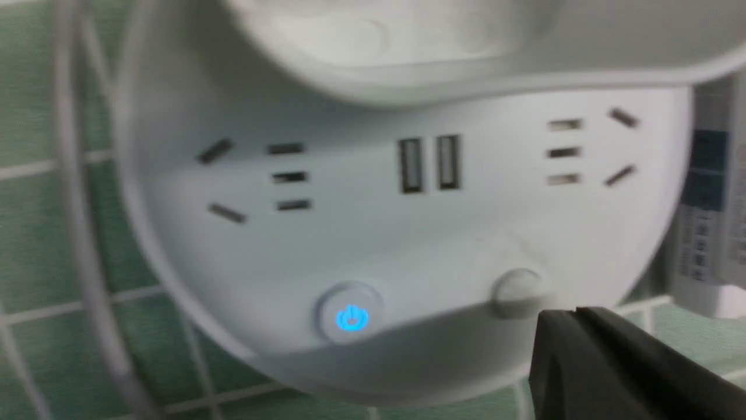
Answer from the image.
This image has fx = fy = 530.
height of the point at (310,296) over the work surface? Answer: ~31 millimeters.
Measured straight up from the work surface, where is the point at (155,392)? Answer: ~0 millimeters.
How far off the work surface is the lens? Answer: ~144 millimeters.
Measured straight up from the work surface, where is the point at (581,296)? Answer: ~30 millimeters.
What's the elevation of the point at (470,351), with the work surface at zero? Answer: ~30 millimeters.
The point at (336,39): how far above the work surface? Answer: ~29 millimeters.
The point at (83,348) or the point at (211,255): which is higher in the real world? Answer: The point at (211,255).
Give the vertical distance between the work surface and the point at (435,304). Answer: ~31 millimeters.
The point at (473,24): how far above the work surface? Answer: ~27 millimeters.
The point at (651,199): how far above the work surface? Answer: ~28 millimeters.
